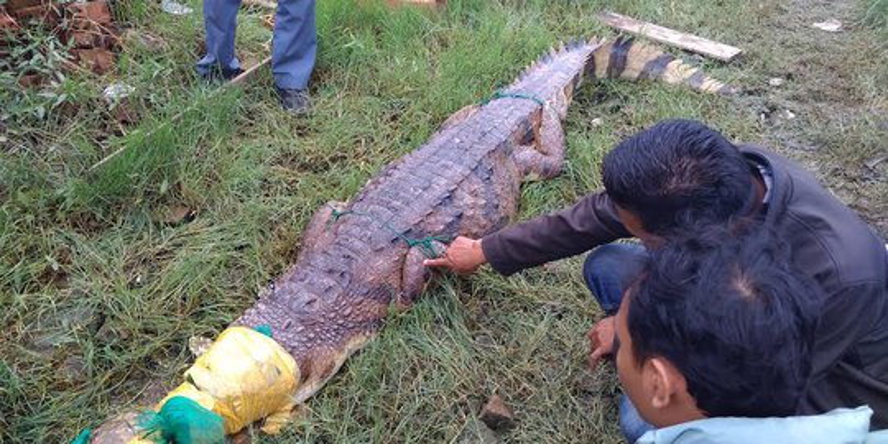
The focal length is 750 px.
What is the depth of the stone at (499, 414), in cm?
255.1
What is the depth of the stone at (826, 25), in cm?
544.1
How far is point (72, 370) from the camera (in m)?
2.63
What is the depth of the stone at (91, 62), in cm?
398.6
